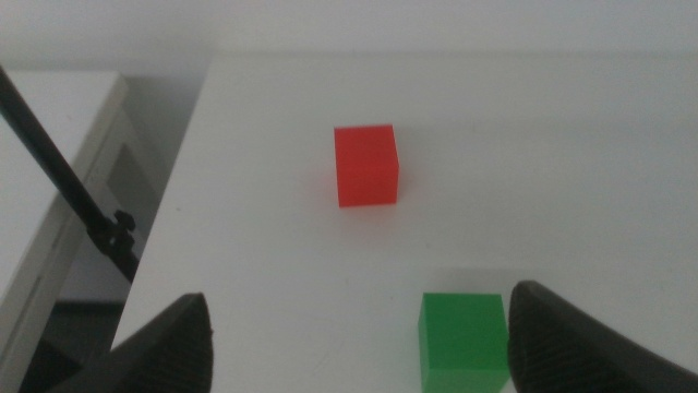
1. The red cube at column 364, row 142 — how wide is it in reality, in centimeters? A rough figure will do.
Around 5 centimeters.
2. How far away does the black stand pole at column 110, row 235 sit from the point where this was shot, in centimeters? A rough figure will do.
Around 48 centimeters.
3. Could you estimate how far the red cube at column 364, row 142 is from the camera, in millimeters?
Around 416 millimeters.
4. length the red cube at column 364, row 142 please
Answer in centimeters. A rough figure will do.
Around 7 centimeters.
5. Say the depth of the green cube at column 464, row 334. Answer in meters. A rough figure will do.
Around 0.31 meters.
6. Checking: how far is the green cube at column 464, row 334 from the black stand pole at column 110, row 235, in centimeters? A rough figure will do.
Around 35 centimeters.
